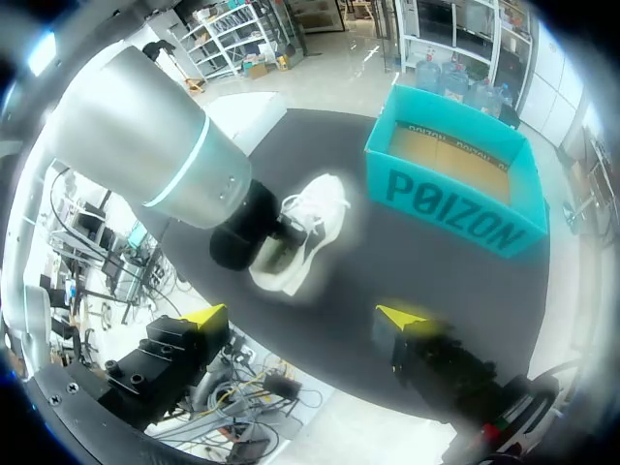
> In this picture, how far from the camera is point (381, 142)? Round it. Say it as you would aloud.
forty centimetres
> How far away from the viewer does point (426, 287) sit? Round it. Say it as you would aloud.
thirty-five centimetres
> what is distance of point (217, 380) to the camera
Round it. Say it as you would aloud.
eighty-eight centimetres
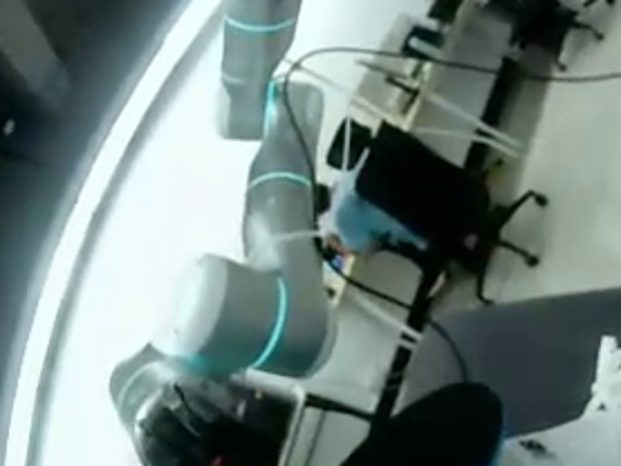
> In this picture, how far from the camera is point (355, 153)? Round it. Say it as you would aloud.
two hundred ten centimetres
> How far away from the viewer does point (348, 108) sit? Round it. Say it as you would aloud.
three hundred fifty-four centimetres
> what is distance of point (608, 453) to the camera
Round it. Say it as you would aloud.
twenty-one centimetres
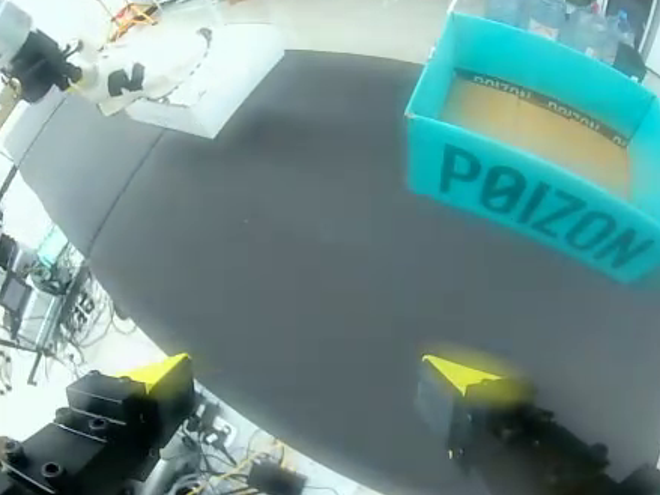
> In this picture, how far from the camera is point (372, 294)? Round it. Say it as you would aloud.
forty-two centimetres
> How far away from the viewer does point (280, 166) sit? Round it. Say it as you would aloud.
fifty-three centimetres
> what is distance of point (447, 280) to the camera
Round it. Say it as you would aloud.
forty centimetres
